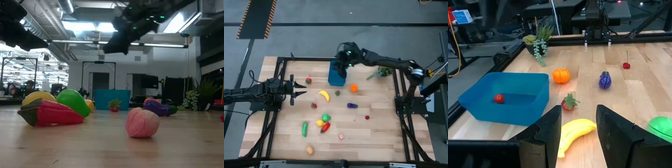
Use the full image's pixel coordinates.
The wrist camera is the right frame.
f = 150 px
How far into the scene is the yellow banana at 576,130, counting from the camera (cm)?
27.6 cm
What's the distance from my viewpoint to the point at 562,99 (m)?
0.399 m
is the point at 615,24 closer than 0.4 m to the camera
no
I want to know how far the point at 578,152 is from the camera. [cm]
26.7 cm
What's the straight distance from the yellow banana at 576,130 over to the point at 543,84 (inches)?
6.7 in
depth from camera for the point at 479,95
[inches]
15.7 in
